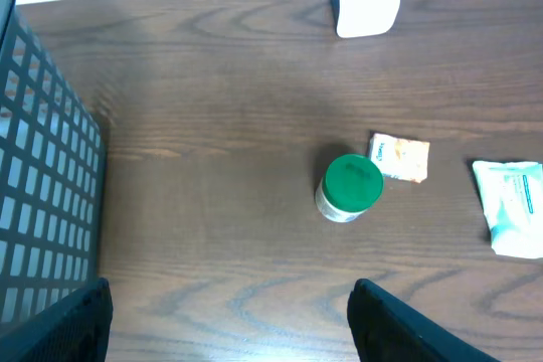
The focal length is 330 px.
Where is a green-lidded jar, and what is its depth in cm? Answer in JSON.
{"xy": [351, 185], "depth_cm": 37.1}
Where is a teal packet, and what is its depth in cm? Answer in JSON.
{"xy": [510, 181], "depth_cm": 41.9}
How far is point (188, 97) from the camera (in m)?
0.530
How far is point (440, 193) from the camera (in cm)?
44.2
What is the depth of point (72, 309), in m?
0.077
